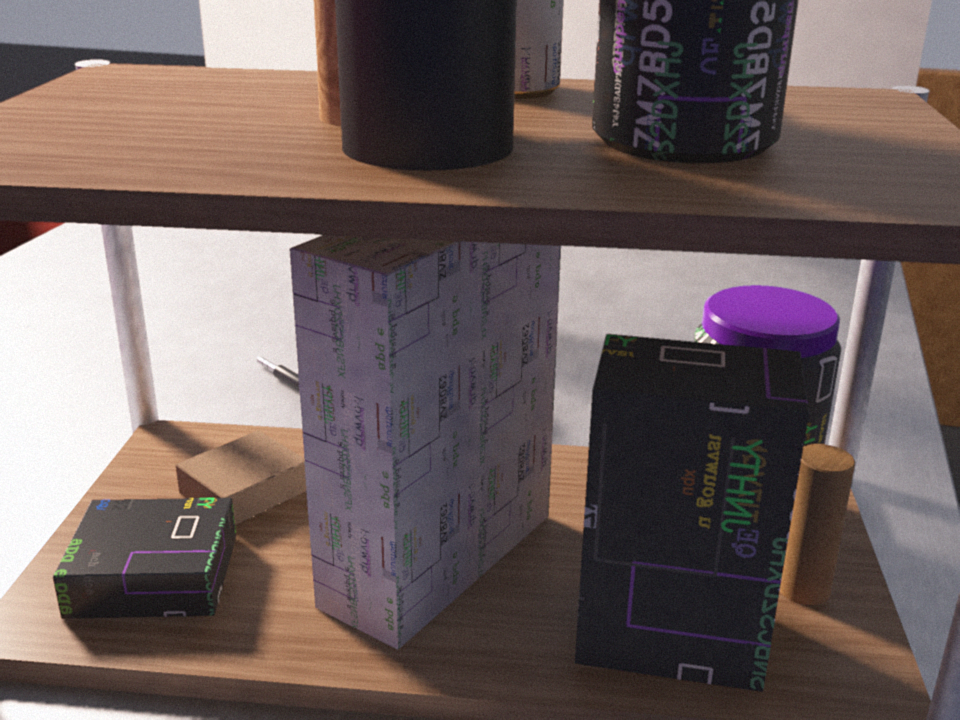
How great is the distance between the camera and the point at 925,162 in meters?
0.482

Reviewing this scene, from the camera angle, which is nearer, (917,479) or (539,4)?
(539,4)

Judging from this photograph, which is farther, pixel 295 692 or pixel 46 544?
pixel 46 544

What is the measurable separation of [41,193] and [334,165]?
0.398ft

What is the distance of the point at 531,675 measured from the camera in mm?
546

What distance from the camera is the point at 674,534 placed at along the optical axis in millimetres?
507

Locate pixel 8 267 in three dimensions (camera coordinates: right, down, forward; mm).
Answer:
(-485, -95, 1096)

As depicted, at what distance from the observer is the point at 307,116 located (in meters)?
0.549

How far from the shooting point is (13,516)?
696 mm

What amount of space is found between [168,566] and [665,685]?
27.1 centimetres

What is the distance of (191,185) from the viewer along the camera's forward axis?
438 millimetres

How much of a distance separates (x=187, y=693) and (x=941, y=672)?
1.214ft

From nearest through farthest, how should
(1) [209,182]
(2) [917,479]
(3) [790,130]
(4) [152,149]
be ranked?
(1) [209,182] → (4) [152,149] → (3) [790,130] → (2) [917,479]

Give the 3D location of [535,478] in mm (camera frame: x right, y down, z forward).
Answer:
(34, 72, 644)

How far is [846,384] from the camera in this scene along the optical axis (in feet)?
2.311

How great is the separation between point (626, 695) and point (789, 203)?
260 millimetres

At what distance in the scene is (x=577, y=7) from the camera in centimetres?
133.9
